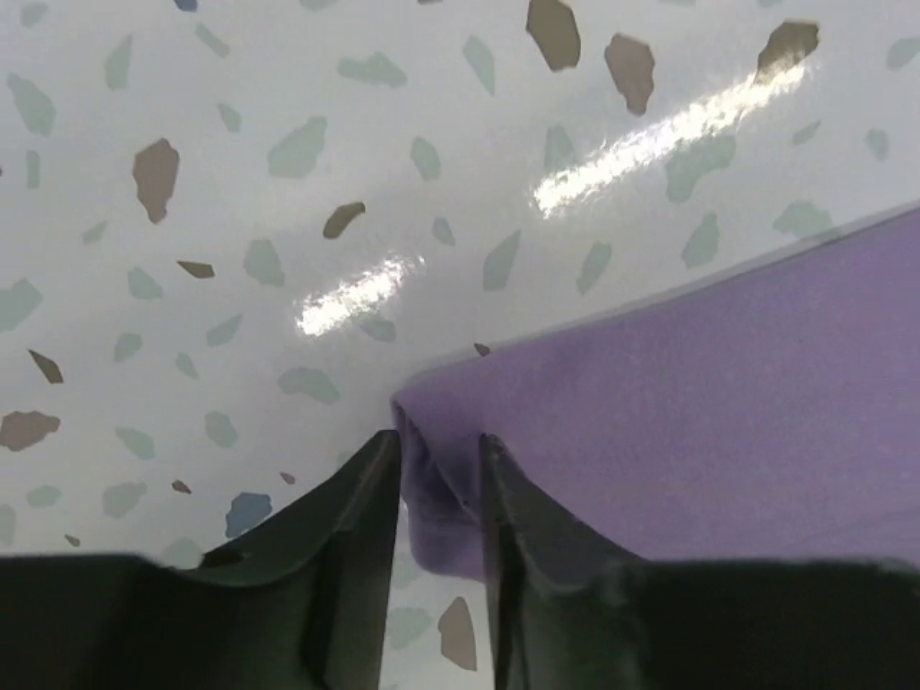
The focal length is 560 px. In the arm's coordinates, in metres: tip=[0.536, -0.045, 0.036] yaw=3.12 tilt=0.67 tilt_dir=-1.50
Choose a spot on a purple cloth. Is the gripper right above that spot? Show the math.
Purple cloth: pixel (736, 417)
Going straight down, the gripper lands at: (445, 421)
Gap right in the image ≈ 0.085 m
Gap up in the image ≈ 0.003 m
Image right, in the arm's axes = (cos(yaw), sin(yaw)) = (cos(3.12), sin(3.12)) = (-1.000, 0.022)
Image up, in the arm's axes = (-sin(yaw), cos(yaw)) = (-0.022, -1.000)
Move = gap right × image right + gap up × image up = 0.085 × (-1.000, 0.022) + 0.003 × (-0.022, -1.000) = (-0.085, -0.001) m
Goal = tip + move = (0.536, -0.045) + (-0.085, -0.001) = (0.451, -0.046) m
Distance to move = √((-0.085)² + (-0.001)²) = 0.085 m
Lined up (within 0.02 m)? 0.085 ≥ 0.02, so no
